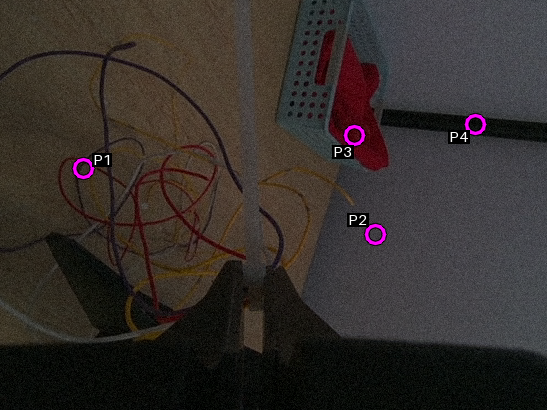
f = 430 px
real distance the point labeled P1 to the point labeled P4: 850 mm
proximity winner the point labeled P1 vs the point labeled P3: The point labeled P1
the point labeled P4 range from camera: 943 mm
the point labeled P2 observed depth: 947 mm
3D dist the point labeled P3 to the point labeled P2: 341 mm
